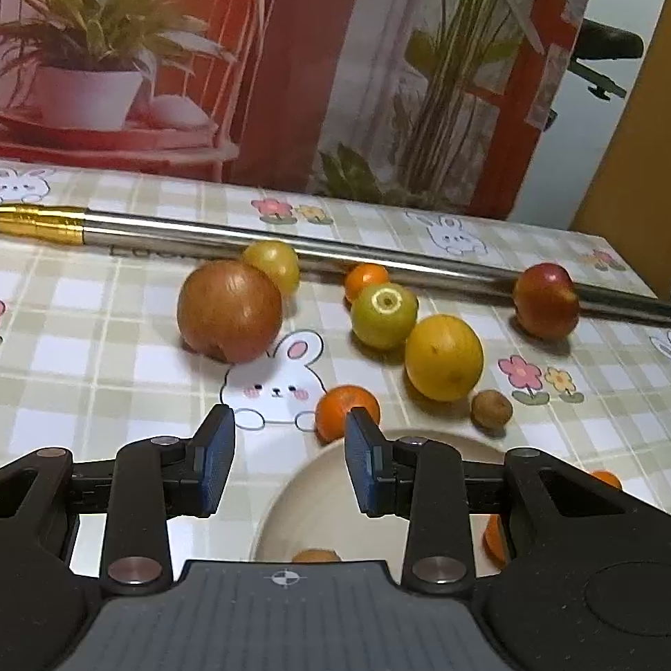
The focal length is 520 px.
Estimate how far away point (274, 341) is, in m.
0.324
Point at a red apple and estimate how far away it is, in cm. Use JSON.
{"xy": [544, 297], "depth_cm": 39.4}
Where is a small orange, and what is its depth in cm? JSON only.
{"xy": [325, 412], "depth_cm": 28.7}
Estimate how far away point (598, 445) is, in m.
0.332
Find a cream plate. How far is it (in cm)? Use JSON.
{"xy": [314, 512], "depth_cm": 24.4}
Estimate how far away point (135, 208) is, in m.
0.456
